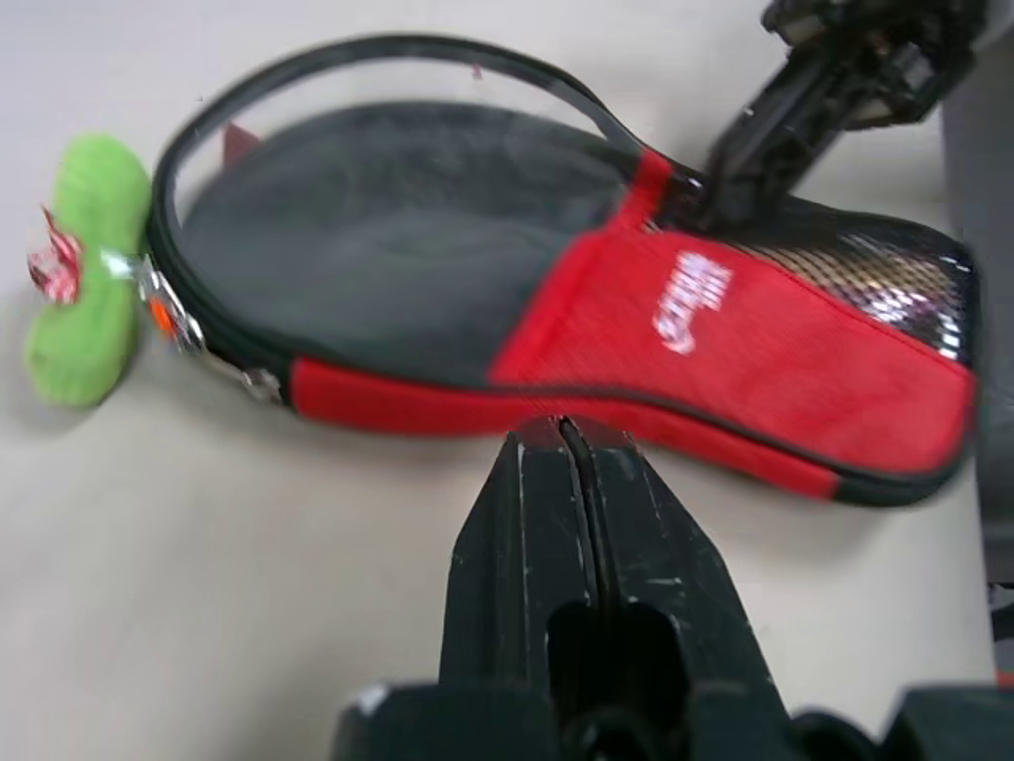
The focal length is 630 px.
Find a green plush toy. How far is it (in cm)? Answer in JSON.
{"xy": [83, 340], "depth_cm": 17.0}
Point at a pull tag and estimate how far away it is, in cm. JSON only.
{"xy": [54, 268], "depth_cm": 16.7}
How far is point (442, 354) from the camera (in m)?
0.166
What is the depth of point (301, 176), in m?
0.209
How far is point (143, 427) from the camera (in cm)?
18.1
